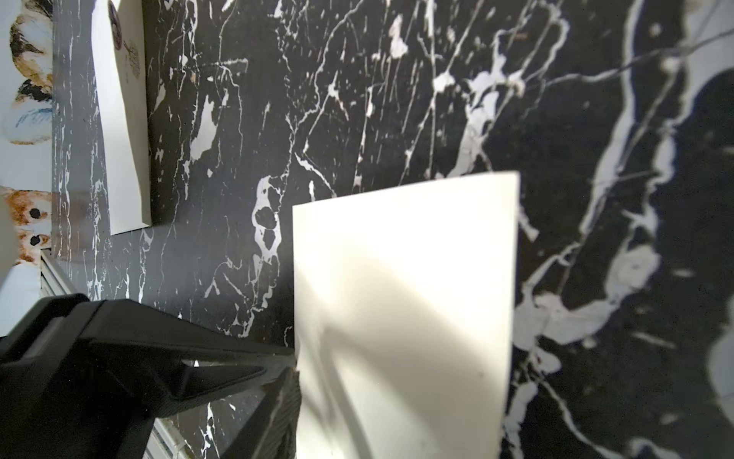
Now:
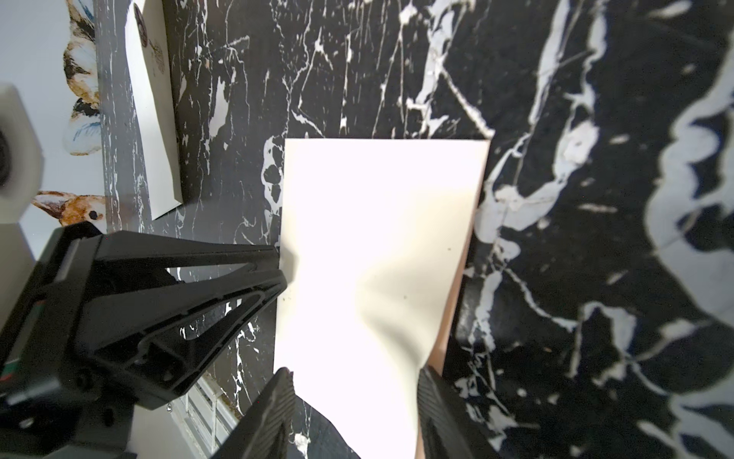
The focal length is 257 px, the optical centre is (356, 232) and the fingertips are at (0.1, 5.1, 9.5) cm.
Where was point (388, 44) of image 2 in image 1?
[418, 109]
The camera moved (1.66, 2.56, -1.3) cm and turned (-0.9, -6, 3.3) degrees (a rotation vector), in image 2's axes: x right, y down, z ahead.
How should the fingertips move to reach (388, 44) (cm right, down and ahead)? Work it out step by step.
Same point in image 1: (418, 109)
Lens distortion: small
With the camera's turn undone = (418, 109) rotated by (0.9, 6, -3.3) degrees = (440, 96)
Shift in x = 440 - 388 = 52 px
Pixels from centre = 440 - 356 = 84 px
Depth = (focal length * move right - pixels from centre * move ahead) / shift = (257 * 1.66 - 84 * (-1.3)) / 52 = (426.62 - (-109.2)) / 52 = 535.82 / 52 = 10.3 cm
Right of the camera ≈ 1.3 cm
Down from the camera ≈ -7.0 cm
From the fingertips = (right, down, depth) - fingertips = (1.3, -7.0, 10.3) - (0.1, 5.1, 9.5) = (1.2, -12.1, 0.8) cm
Is that point where the fingertips would close? no
